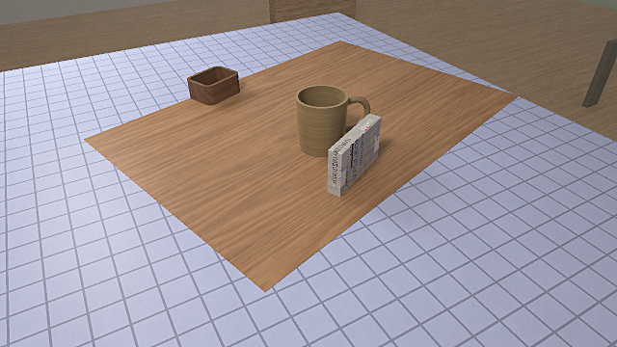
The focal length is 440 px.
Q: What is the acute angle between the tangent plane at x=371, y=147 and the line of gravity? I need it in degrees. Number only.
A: 0
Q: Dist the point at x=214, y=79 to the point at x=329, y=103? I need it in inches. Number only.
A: 10.9
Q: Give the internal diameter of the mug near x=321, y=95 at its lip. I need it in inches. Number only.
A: 2.6
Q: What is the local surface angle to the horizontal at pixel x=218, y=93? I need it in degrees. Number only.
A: 90
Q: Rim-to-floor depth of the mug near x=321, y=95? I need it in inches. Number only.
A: 2.8
